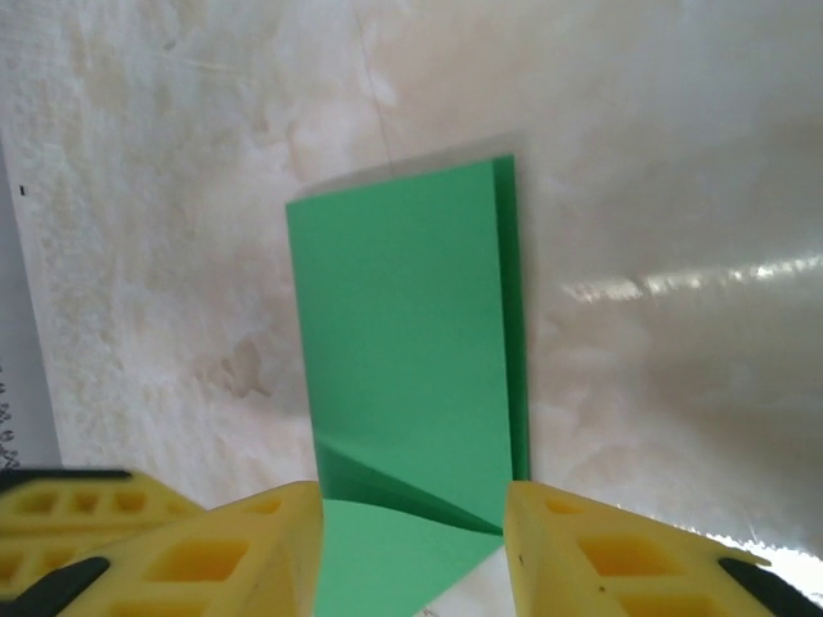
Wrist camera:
In the gripper's own frame, what is the left/right and up/down move toward the green sheet at x=406, y=264?
2 mm left and 20 mm up
Is the gripper going to be short of the green sheet at x=406, y=264 even after moving 160 mm in the direction it points?
1. Yes
2. No
2
